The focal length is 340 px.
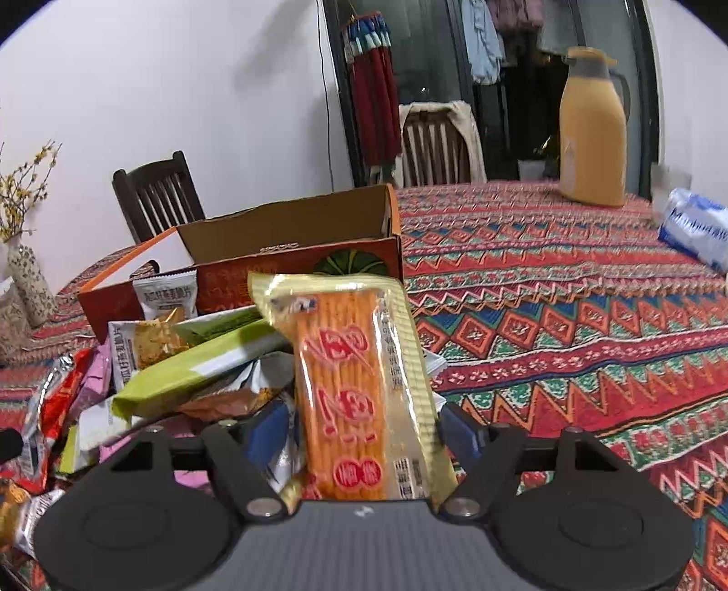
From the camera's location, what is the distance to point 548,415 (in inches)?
6.68

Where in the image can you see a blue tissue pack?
(696,227)

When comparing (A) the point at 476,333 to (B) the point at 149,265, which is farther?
(B) the point at 149,265

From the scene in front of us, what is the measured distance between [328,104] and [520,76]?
2.389m

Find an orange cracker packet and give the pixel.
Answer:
(346, 387)

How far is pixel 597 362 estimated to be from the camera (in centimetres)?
19.2

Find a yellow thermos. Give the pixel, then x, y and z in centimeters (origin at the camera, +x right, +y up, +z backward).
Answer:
[592,132], at (39.8, 34.4, -41.9)

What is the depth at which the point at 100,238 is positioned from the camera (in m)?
0.725

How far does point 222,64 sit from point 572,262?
78.58 inches

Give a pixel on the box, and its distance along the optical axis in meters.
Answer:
(291, 237), 0.444 meters

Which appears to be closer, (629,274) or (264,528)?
(264,528)

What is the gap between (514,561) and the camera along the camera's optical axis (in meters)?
0.040

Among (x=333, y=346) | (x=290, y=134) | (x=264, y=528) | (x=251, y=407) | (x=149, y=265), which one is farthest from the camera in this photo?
(x=290, y=134)

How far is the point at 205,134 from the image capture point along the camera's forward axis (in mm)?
1272

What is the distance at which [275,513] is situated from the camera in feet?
0.178

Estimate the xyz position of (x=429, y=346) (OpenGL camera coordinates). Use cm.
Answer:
(4.6, -1.3, -23.9)

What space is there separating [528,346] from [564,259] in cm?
17.1

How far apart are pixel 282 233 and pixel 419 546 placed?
446 mm

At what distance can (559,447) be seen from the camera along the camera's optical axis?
73mm

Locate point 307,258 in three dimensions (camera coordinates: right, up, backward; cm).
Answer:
(-3.9, 4.7, -22.6)

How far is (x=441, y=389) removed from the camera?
7.97 inches
